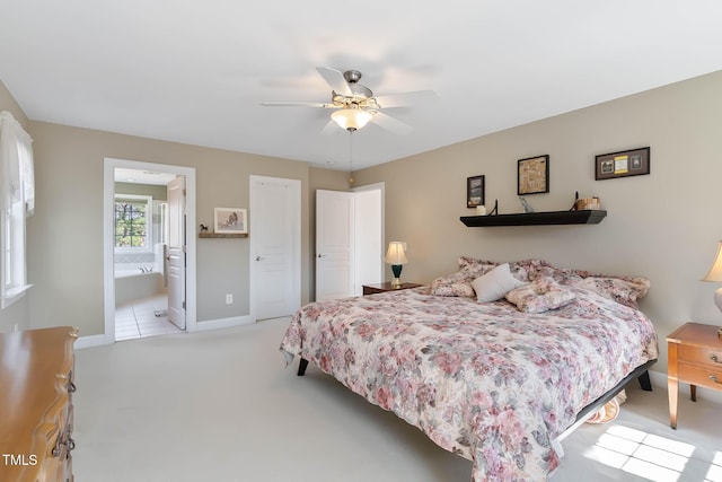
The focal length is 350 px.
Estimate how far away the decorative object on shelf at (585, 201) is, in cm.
301.0
